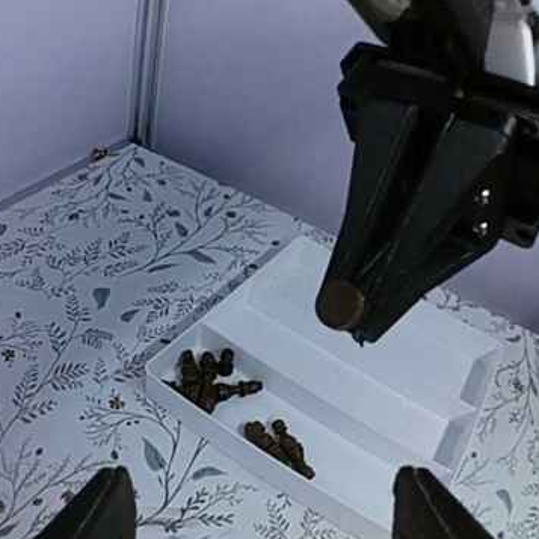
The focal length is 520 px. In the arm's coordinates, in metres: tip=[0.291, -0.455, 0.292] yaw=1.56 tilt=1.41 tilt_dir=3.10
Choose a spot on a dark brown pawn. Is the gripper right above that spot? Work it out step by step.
Dark brown pawn: pixel (255, 432)
Where the gripper would land: below the picture
Error right in the picture ≈ 0.049 m
Error up in the picture ≈ 0.187 m
Picture right, in the arm's axes = (cos(yaw), sin(yaw)) = (cos(1.56), sin(1.56)) = (0.011, 1.000)
Picture up, in the arm's axes = (-sin(yaw), cos(yaw)) = (-1.000, 0.011)
Move = error right × picture right + error up × picture up = 0.049 × (0.011, 1.000) + 0.187 × (-1.000, 0.011) = (-0.186, 0.051) m
New position = tip + move = (0.291, -0.455) + (-0.186, 0.051) = (0.105, -0.404) m
Distance to move = √((-0.186)² + 0.051²) = 0.193 m
Lined up (within 0.02 m)? 0.193 ≥ 0.02, so no
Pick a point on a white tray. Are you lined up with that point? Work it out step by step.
White tray: pixel (373, 409)
Where the gripper would land: below the picture
Error right in the picture ≈ 0.163 m
Error up in the picture ≈ 0.230 m
Picture right, in the arm's axes = (cos(yaw), sin(yaw)) = (cos(1.56), sin(1.56)) = (0.011, 1.000)
Picture up, in the arm's axes = (-sin(yaw), cos(yaw)) = (-1.000, 0.011)
Move = error right × picture right + error up × picture up = 0.163 × (0.011, 1.000) + 0.230 × (-1.000, 0.011) = (-0.228, 0.166) m
New position = tip + move = (0.291, -0.455) + (-0.228, 0.166) = (0.063, -0.289) m
Distance to move = √((-0.228)² + 0.166²) = 0.282 m
Lined up (within 0.02 m)? 0.282 ≥ 0.02, so no
